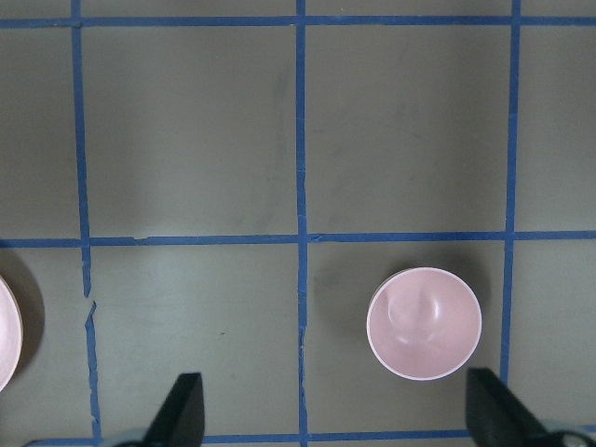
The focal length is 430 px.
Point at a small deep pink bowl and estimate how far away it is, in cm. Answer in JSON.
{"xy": [425, 317], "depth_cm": 49.5}
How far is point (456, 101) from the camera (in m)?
0.47
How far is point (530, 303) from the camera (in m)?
0.50
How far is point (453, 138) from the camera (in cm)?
47.9
